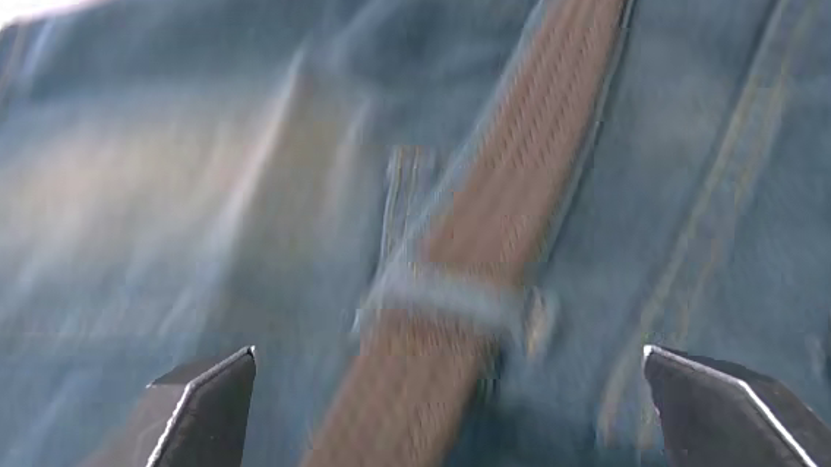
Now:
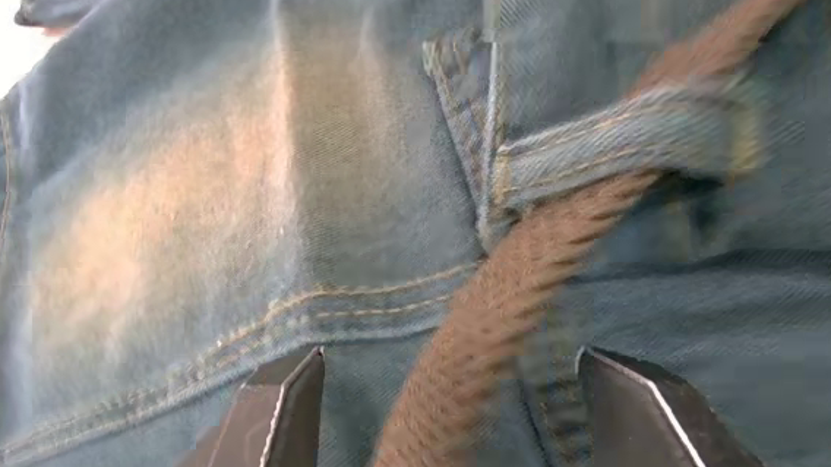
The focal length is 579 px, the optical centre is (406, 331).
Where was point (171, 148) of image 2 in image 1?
[159, 135]
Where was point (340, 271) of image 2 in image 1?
[248, 295]
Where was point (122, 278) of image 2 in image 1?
[64, 221]
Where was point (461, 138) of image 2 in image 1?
[386, 236]
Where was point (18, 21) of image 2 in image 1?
out of view
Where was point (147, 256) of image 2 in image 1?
[95, 213]
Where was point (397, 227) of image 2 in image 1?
[307, 281]
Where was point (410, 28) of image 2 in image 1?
[386, 138]
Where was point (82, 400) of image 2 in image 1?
out of view
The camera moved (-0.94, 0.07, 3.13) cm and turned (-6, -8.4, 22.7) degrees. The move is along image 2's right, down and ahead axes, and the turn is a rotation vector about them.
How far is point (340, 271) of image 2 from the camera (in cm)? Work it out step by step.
In image 1: (248, 295)
Lens distortion: small
Without the rotation = (248, 295) rotated by (6, 8.4, -22.7) degrees = (320, 283)
Parallax in x = 320 − 340 = -20 px
Pixels from centre = 320 − 406 = -86 px
Depth = (focal length × move right − pixels from centre × move ahead) / parallax = (579 × (-0.94) − (-86) × 3.13) / (-20) = (-544.26 − (-269.18)) / (-20) = -275.08 / (-20) = 13.8 cm
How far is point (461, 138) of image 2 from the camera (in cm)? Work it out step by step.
In image 1: (386, 236)
Lens distortion: small
Without the rotation = (386, 236) rotated by (6, 8.4, -22.7) degrees = (421, 173)
Parallax in x = 421 − 461 = -40 px
Pixels from centre = 421 − 406 = 15 px
Depth = (focal length × move right − pixels from centre × move ahead) / parallax = (579 × (-0.94) − 15 × 3.13) / (-40) = (-544.26 − 46.95) / (-40) = -591.21 / (-40) = 14.8 cm
